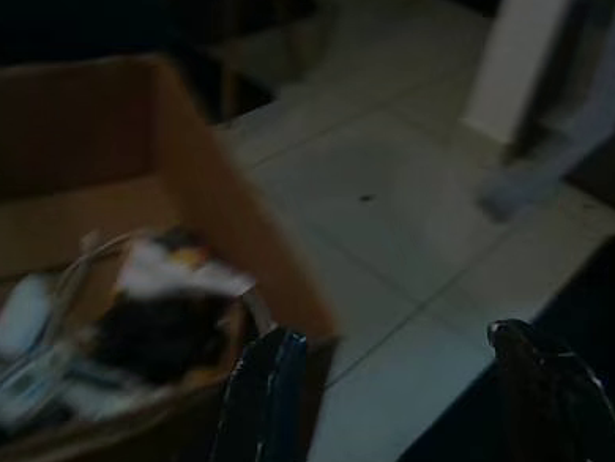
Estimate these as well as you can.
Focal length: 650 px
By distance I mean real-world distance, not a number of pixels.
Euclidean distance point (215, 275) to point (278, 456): 53.5cm
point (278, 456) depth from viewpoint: 7.9cm
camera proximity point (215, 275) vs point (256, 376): point (256, 376)
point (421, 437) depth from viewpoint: 103.3cm
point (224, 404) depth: 8.4cm
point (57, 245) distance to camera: 71.9cm
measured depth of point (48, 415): 54.5cm
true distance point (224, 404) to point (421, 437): 101.8cm
